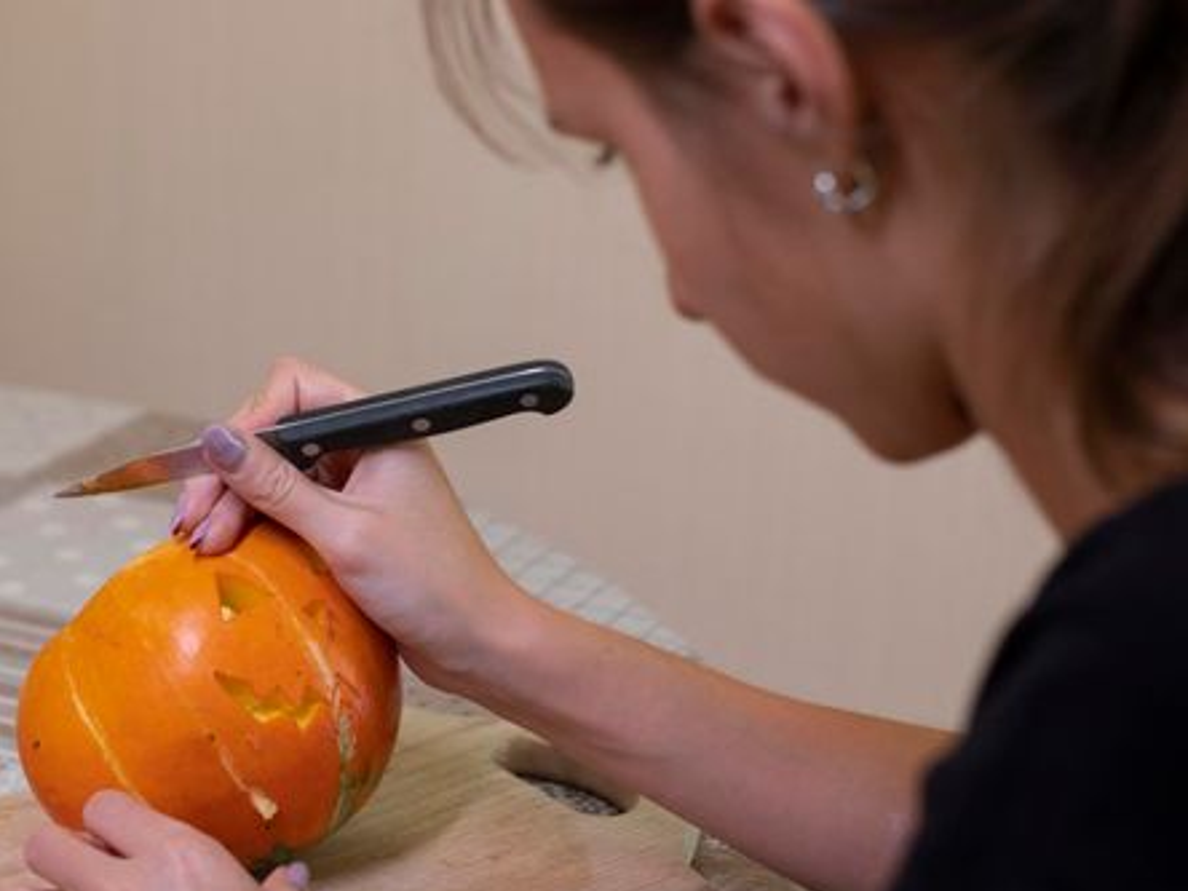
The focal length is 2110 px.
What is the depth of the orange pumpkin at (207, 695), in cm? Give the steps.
Endpoints: (17, 695), (400, 695)
Actual size ≈ 18.6 cm
Size in pixels = 400 - 17 = 383 px
Depth = focal length * actual size / size in pixels = 2110 * 18.6 / 383 = 102.5 cm
